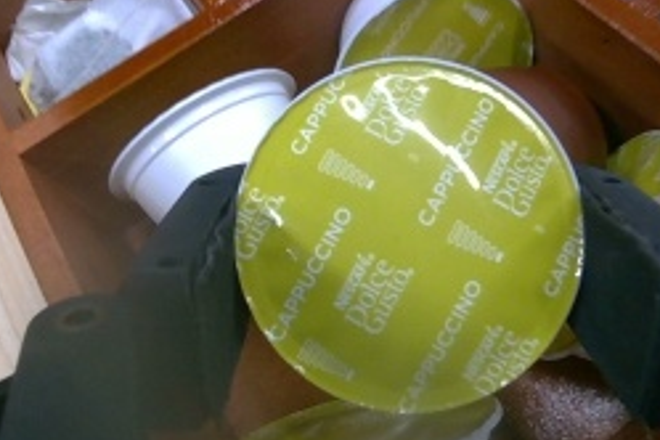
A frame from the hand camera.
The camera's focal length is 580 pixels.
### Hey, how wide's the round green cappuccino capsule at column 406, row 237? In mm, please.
50 mm

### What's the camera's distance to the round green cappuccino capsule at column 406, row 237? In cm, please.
8.2 cm

